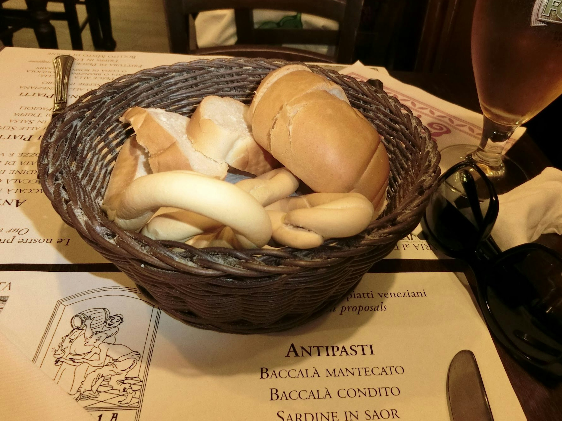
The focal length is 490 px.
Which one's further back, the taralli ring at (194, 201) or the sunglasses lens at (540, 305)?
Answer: the sunglasses lens
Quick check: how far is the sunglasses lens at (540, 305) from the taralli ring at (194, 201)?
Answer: 0.210 meters
